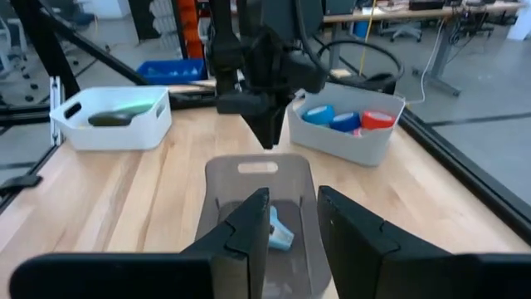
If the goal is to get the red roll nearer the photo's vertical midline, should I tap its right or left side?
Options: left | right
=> right
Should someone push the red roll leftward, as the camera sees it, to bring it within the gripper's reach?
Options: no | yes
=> yes
